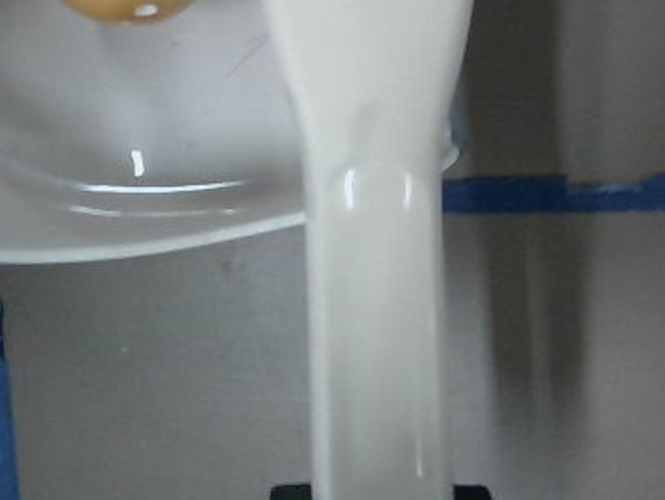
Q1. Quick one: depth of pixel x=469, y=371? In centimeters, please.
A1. roughly 24.6 centimeters

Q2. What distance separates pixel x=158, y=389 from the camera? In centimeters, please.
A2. roughly 26.6 centimeters

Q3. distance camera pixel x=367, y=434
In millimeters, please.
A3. roughly 143 millimeters

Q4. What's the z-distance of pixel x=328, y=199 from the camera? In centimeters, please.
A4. roughly 14.2 centimeters

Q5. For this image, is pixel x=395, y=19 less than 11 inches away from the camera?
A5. yes

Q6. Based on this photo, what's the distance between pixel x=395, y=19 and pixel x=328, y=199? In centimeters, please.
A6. roughly 3.1 centimeters

